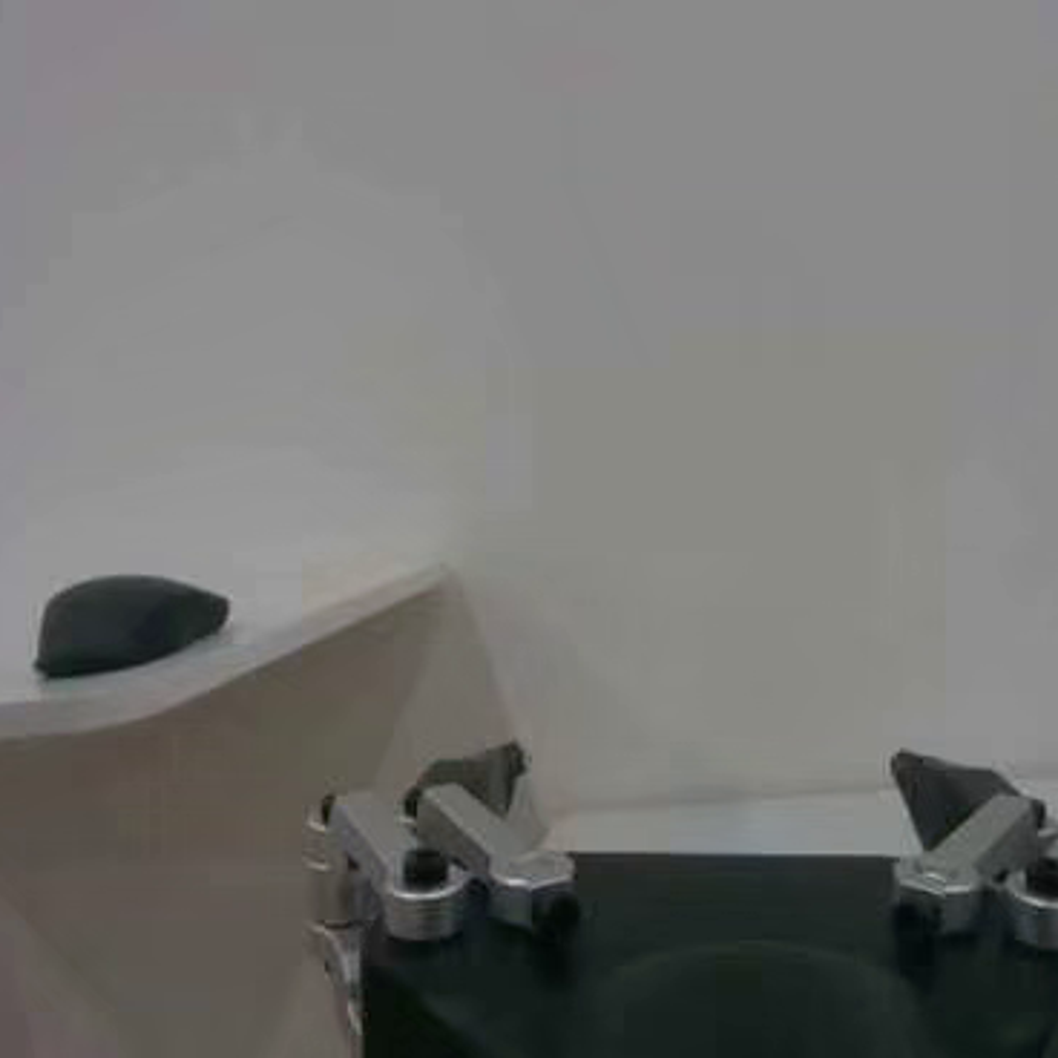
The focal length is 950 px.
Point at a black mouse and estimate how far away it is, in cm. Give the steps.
Pixel: (125, 622)
Opposite edges: (43, 633), (228, 607)
Size in pixels = √((228 - 43)² + (633 - 607)²) = 187 px
Real size ≈ 9.0 cm
Depth = focal length · real size / size in pixels = 950 · 9.0 / 187 = 45.7 cm
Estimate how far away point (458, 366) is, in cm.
70.0
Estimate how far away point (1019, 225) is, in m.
0.62
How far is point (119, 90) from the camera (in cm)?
70.3
